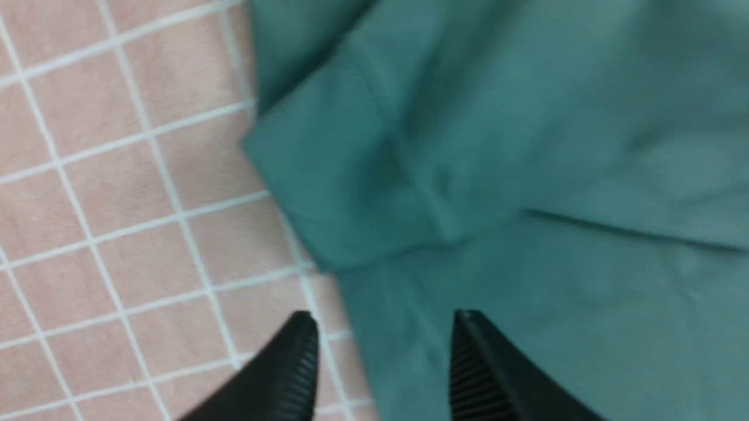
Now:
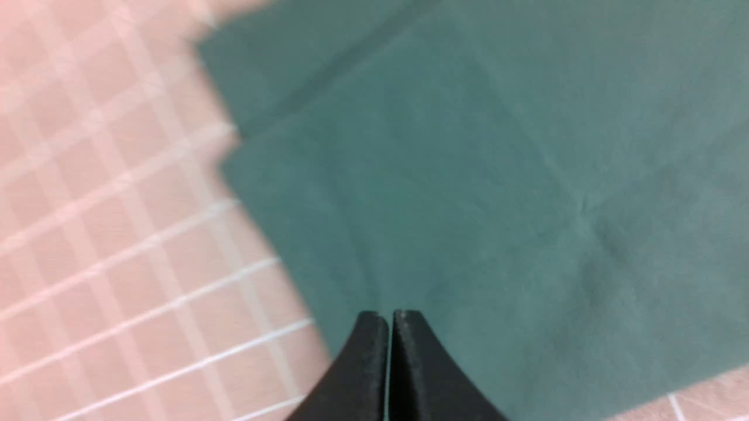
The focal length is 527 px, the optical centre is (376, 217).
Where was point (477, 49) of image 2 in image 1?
out of view
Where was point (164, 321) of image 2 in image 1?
out of view
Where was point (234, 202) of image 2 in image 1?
out of view
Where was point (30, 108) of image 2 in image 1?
out of view
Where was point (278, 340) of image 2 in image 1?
[88, 60]
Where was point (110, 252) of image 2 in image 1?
out of view
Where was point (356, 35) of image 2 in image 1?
out of view
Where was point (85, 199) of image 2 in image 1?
out of view
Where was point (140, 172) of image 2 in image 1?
out of view
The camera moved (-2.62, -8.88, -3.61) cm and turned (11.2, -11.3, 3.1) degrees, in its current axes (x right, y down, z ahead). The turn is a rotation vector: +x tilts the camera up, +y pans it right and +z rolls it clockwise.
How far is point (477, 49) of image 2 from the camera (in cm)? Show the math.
Match in image 1: out of view, so can't triangulate
Depth ≈ 25.4 cm
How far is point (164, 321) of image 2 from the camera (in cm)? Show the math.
Match in image 1: out of view, so can't triangulate
Depth ≈ 33.4 cm
